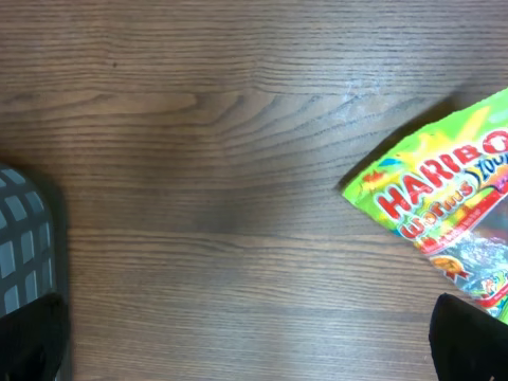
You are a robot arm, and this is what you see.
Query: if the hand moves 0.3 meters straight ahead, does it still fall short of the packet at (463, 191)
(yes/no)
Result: no
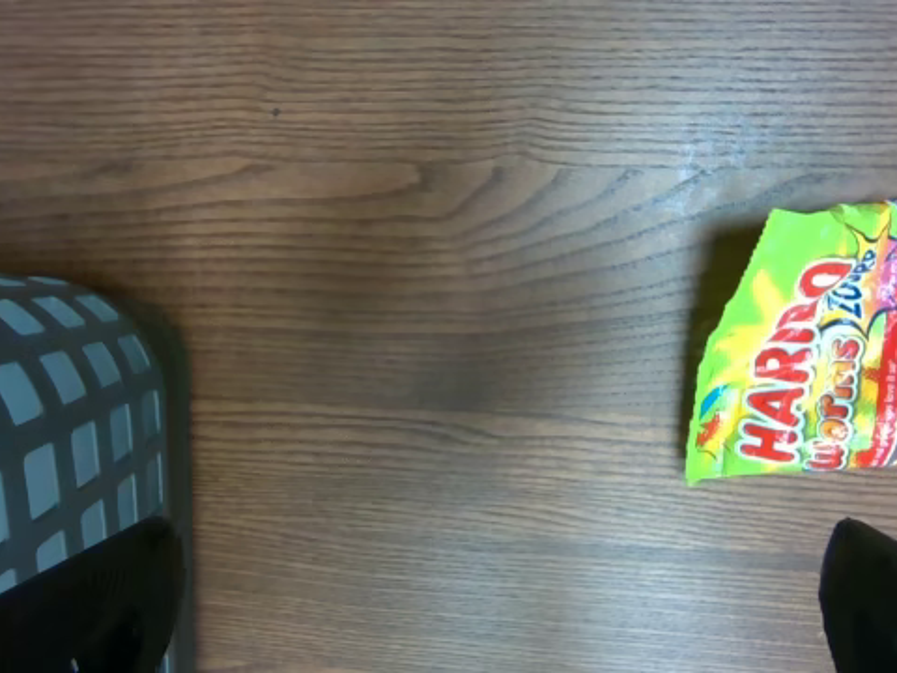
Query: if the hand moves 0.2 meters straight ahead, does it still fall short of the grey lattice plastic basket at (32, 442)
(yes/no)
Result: no
